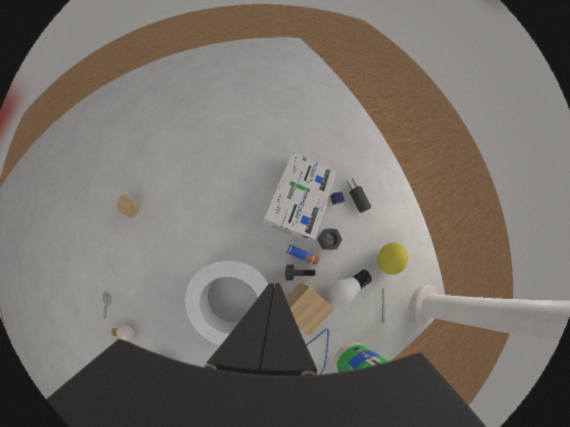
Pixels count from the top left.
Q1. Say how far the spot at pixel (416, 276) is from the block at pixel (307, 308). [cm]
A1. 26.8

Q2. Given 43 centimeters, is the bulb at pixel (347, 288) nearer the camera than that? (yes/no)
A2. yes

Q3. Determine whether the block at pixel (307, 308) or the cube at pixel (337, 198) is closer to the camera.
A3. block

